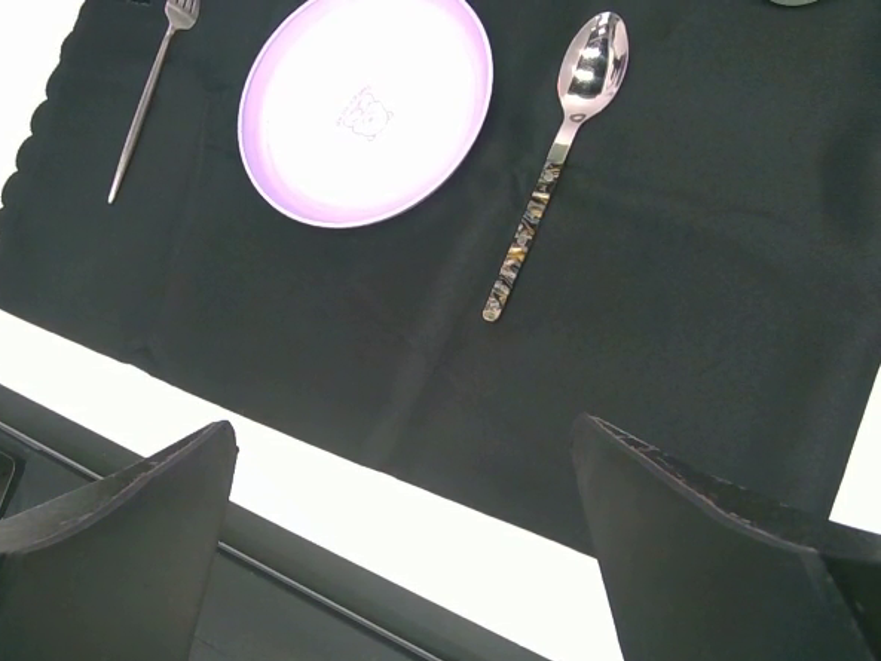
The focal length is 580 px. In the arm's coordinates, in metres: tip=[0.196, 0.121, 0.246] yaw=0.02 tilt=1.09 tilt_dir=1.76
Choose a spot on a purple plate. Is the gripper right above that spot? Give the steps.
Purple plate: at (367, 92)
Where the gripper would land: (518, 455)
Error right in the picture: about -0.104 m
Error up in the picture: about 0.274 m
Picture right, in the arm's axes = (cos(yaw), sin(yaw)) = (cos(0.02), sin(0.02)) = (1.000, 0.020)
Picture up, in the arm's axes = (-sin(yaw), cos(yaw)) = (-0.020, 1.000)
Move = error right * picture right + error up * picture up = -0.104 * (1.000, 0.020) + 0.274 * (-0.020, 1.000) = (-0.109, 0.272) m
Target = tip + move = (0.196, 0.121) + (-0.109, 0.272) = (0.087, 0.393) m
Length of the move = sqrt((-0.109)^2 + 0.272^2) = 0.293 m
Lined up (within 0.02 m)? 0.293 >= 0.02, so no
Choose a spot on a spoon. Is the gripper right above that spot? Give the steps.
Spoon: at (595, 60)
Where the gripper would land: (518, 455)
Error right in the picture: about 0.061 m
Error up in the picture: about 0.252 m
Picture right, in the arm's axes = (cos(yaw), sin(yaw)) = (cos(0.02), sin(0.02)) = (1.000, 0.020)
Picture up, in the arm's axes = (-sin(yaw), cos(yaw)) = (-0.020, 1.000)
Move = error right * picture right + error up * picture up = 0.061 * (1.000, 0.020) + 0.252 * (-0.020, 1.000) = (0.056, 0.253) m
Target = tip + move = (0.196, 0.121) + (0.056, 0.253) = (0.252, 0.374) m
Length of the move = sqrt(0.056^2 + 0.253^2) = 0.259 m
Lined up (within 0.02 m)? 0.259 >= 0.02, so no
